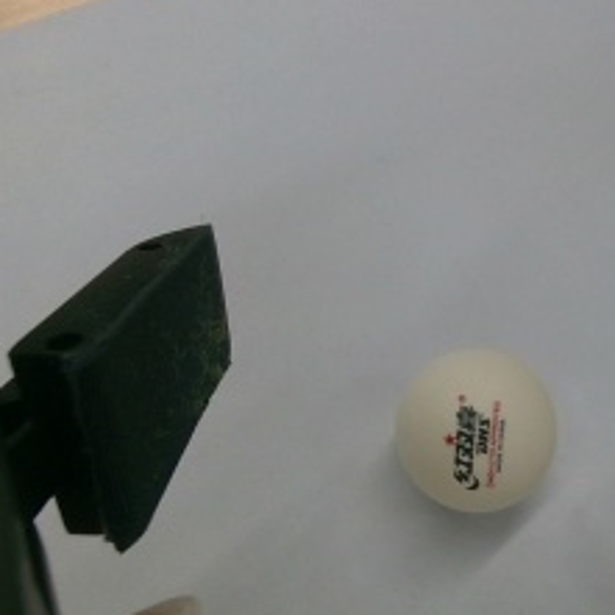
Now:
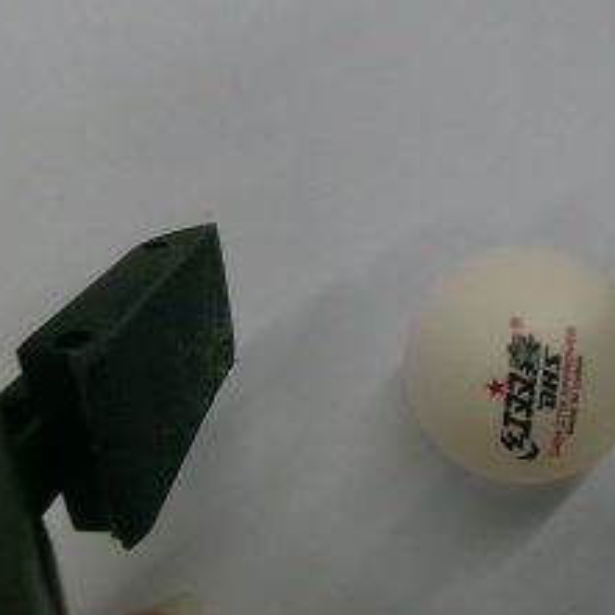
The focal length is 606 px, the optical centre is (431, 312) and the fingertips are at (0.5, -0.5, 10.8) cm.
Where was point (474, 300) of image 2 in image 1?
[439, 381]
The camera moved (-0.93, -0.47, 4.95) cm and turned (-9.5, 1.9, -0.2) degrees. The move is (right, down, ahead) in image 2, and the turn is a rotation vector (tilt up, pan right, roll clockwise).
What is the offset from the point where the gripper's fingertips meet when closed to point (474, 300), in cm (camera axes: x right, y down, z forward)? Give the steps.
In image 1: (439, 381)
Lens distortion: small
Corrected for the turn = (439, 381) rotated by (9.5, -1.9, 0.2) degrees = (419, 280)
Disparity in x = 419 - 474 = -55 px
Pixels from centre = 419 - 431 = -12 px
Depth = (focal length * move right - pixels from centre * move ahead) / disparity = (606 * (-0.93) - (-12) * 4.95) / (-55) = (-563.58 - (-59.4)) / (-55) = -504.18 / (-55) = 9.2 cm
Right of the camera = (x - centre x) * depth / focal length = (474 - 431) * 9.2 / 606 = 0.7 cm
Down from the camera = (y - centre y) * depth / focal length = (300 - 312) * 9.2 / 606 = -0.2 cm
From the fingertips = (right, down, depth) - fingertips = (0.7, -0.2, 9.2) - (0.5, -0.5, 10.8) = (0.2, 0.3, -1.6) cm
Between the fingers? yes
